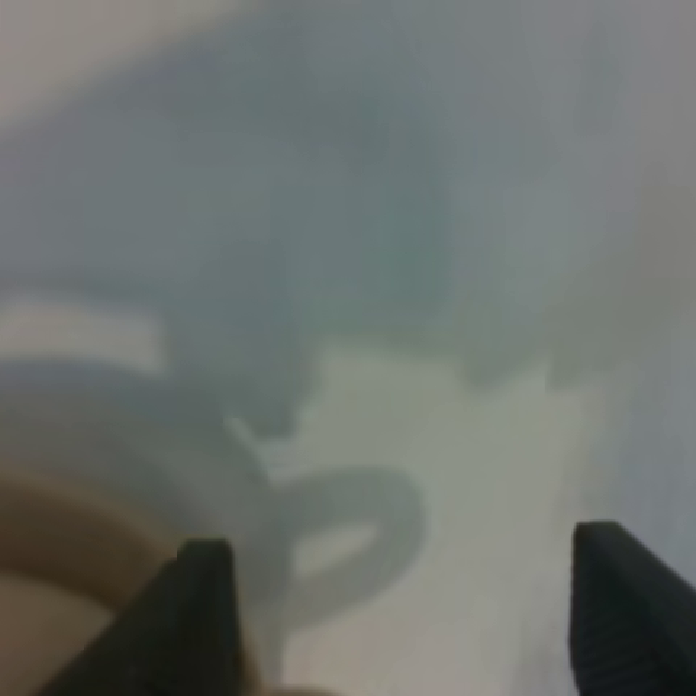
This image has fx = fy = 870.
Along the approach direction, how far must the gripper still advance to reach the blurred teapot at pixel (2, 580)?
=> 1.2 inches
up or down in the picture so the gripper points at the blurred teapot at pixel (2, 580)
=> down
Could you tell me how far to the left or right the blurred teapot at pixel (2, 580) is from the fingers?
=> 2.7 inches left
